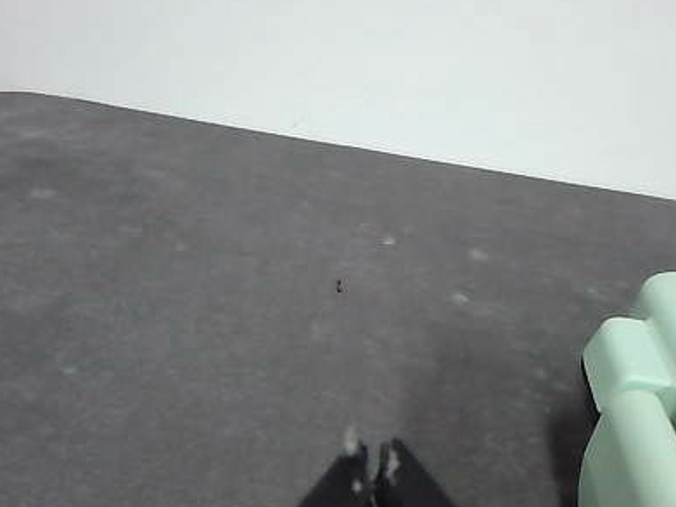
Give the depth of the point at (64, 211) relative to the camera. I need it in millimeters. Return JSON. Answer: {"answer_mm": 518}
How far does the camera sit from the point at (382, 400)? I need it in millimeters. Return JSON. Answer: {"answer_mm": 377}
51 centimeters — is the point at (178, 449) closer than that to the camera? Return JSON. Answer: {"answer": true}
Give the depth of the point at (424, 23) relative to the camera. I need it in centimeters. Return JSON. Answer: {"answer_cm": 67}
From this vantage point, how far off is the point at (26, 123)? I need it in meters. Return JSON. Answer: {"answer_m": 0.66}
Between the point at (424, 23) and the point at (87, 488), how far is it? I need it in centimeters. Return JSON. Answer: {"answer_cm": 49}
